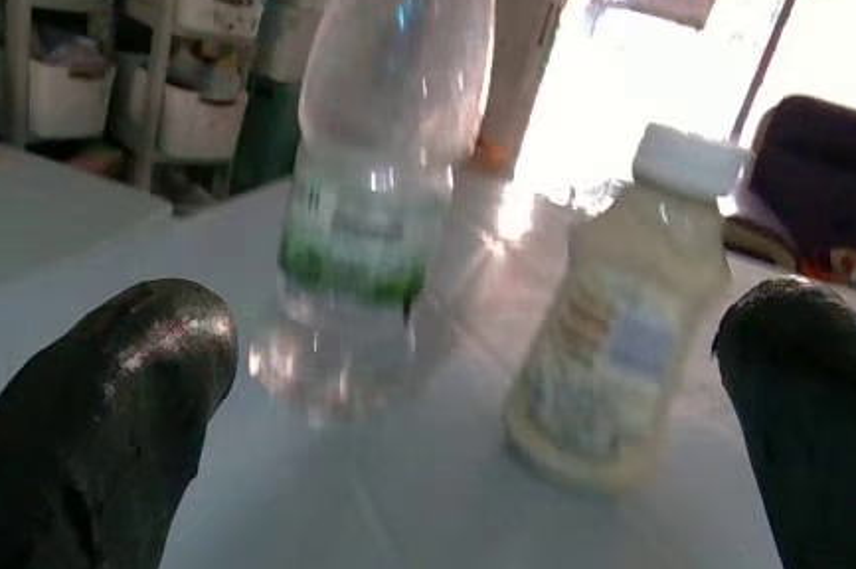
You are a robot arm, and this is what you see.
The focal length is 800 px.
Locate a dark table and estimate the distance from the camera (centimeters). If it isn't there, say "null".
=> null
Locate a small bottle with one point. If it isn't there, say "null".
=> (613, 328)
